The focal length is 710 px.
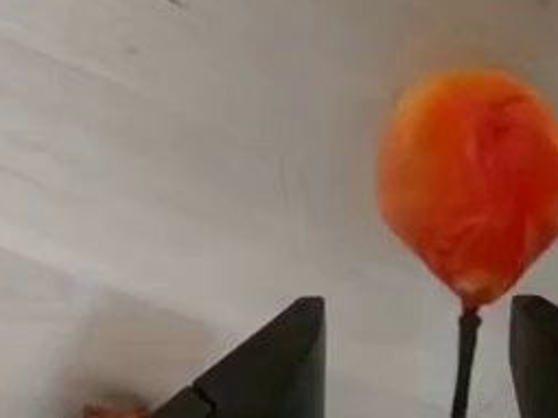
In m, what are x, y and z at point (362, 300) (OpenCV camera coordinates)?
(0.017, 0.018, 0.139)

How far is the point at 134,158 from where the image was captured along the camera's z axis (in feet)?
0.42

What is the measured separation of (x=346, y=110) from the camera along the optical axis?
0.374 ft

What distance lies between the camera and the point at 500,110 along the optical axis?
0.304 ft

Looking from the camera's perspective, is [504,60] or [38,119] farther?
[38,119]

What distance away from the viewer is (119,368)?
166 mm

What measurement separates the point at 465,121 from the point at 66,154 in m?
0.07

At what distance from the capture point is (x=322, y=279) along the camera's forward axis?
0.452ft

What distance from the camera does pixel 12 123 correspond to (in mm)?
128

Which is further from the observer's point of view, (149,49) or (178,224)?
(178,224)

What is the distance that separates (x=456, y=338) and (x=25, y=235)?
0.09 meters

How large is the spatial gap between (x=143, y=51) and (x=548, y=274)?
0.266 ft

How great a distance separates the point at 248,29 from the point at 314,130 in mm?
20

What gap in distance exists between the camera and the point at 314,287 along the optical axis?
14.0 centimetres

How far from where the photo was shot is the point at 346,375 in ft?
0.51

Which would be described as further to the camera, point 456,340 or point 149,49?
point 456,340

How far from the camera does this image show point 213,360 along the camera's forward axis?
0.16 meters

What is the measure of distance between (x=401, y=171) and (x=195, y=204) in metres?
0.05

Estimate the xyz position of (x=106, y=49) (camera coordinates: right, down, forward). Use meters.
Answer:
(-0.027, -0.025, 0.115)

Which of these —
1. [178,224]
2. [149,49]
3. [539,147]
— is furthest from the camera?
[178,224]

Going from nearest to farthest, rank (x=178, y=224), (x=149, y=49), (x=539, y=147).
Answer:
(x=539, y=147), (x=149, y=49), (x=178, y=224)

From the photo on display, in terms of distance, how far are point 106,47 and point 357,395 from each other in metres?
0.09

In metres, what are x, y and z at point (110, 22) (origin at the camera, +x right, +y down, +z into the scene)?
(-0.026, -0.029, 0.112)
